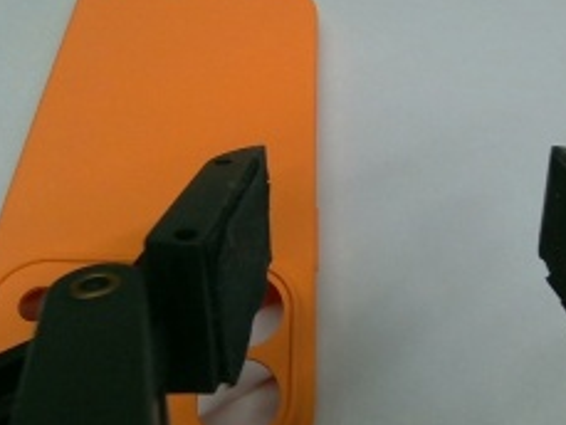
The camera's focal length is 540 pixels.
the surface at (x=307, y=347) observed depth (meters) ... 0.123
the surface at (x=218, y=235) depth from viewpoint (meters) ... 0.078
distance the surface at (x=176, y=379) to the surface at (x=77, y=265) (meters) ... 0.061
camera depth of the surface at (x=226, y=166) (meters) ... 0.099
spatial distance the surface at (x=211, y=124) to the surface at (x=307, y=347) (meters) ... 0.067
distance the surface at (x=226, y=166) to the surface at (x=18, y=359) (meters) ... 0.043
farther item, the surface at (x=211, y=124) vs the surface at (x=77, y=265) ... surface at (x=211, y=124)
